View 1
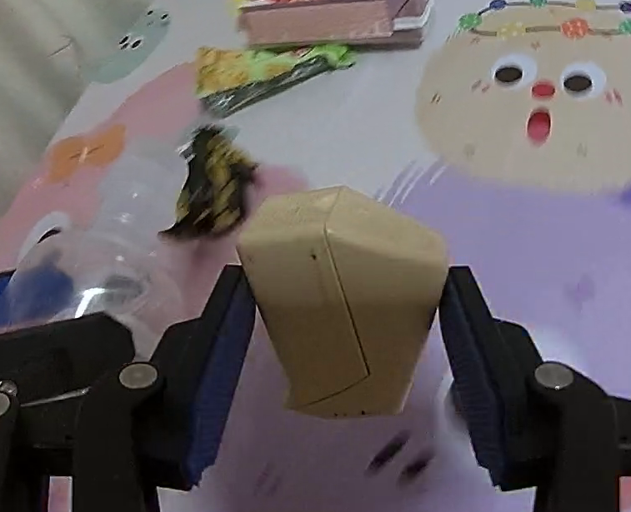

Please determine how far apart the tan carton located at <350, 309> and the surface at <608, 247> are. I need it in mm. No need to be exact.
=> Approx. 165 millimeters.
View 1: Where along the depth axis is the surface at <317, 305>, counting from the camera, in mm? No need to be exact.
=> Approx. 123 millimeters.
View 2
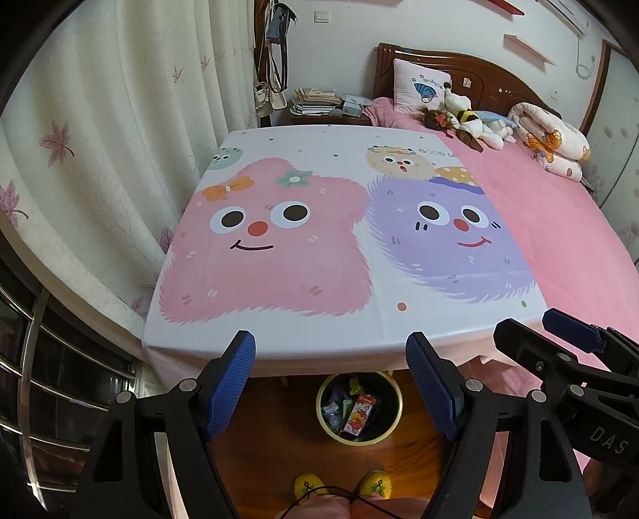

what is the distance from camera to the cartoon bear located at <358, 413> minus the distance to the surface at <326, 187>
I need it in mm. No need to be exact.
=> Approx. 222 millimeters.
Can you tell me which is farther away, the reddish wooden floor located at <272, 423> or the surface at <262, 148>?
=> The reddish wooden floor located at <272, 423>.
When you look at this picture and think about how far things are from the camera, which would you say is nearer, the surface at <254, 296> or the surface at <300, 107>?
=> The surface at <254, 296>.
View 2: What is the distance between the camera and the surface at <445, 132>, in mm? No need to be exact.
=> Approx. 1096 millimeters.
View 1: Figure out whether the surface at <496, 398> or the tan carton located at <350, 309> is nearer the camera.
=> The surface at <496, 398>.
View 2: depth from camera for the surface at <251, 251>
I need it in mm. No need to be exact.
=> Approx. 399 millimeters.
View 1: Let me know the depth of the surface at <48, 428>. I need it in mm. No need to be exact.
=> Approx. 77 millimeters.
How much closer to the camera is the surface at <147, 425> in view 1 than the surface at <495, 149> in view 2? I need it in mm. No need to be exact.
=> 1009 millimeters.
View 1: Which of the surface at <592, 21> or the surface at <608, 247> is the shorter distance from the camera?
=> The surface at <608, 247>.
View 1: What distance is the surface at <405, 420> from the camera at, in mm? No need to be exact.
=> Approx. 229 millimeters.
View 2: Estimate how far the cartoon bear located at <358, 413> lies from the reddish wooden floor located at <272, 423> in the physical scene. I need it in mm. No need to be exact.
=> Approx. 328 millimeters.
